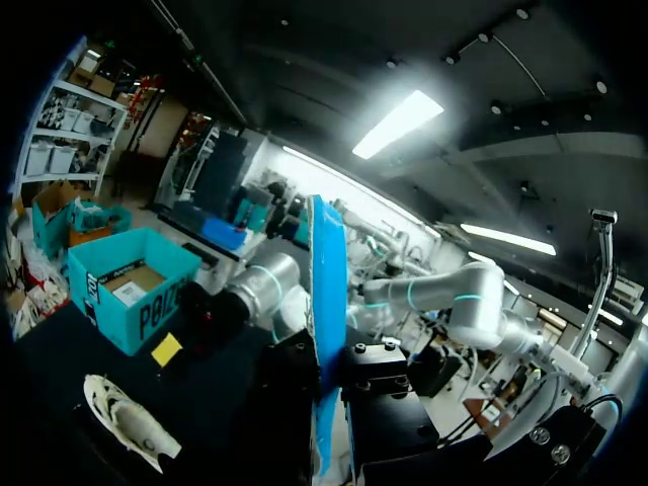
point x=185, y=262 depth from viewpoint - 0.653 meters
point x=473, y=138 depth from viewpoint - 2.010 meters
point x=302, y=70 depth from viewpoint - 2.379 meters
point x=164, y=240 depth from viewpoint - 0.630 meters
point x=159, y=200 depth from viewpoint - 3.125 meters
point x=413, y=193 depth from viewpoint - 4.889 meters
